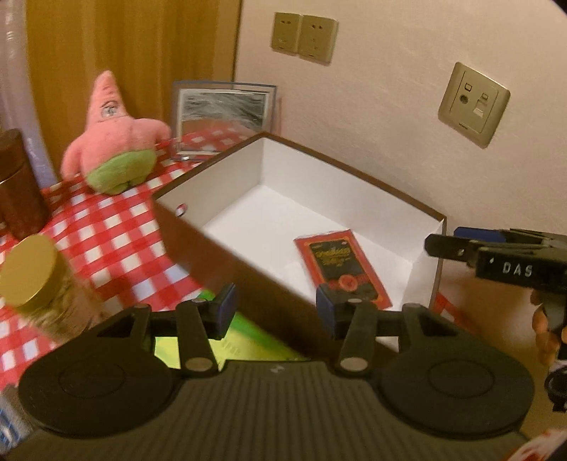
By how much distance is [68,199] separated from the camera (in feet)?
1.41

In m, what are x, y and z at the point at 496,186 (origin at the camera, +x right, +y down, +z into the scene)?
(0.298, -0.051, 0.263)

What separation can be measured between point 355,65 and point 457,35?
0.18 m

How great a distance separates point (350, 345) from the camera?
0.07 m

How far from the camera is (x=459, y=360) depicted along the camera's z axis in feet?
0.17

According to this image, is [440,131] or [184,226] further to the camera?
[440,131]

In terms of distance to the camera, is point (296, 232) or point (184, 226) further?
point (296, 232)

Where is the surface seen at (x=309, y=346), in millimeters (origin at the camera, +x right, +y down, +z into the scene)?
(37, 137, 272)

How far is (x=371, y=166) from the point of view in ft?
1.41

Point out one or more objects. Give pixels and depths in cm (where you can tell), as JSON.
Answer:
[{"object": "white-lined box", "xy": [227, 177], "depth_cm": 42.7}, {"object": "green packet", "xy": [215, 345]}, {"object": "table", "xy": [106, 234], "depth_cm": 38.9}, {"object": "pink plush star", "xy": [113, 142], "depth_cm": 39.4}]

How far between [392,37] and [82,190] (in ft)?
2.10

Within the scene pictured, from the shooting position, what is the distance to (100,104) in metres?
0.40

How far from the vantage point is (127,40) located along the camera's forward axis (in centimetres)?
38.8

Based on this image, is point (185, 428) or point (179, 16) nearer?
point (185, 428)

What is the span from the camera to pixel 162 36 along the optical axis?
433mm

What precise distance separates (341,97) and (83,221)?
52.2 centimetres

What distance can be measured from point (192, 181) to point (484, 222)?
42.6 cm

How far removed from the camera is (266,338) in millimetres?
232
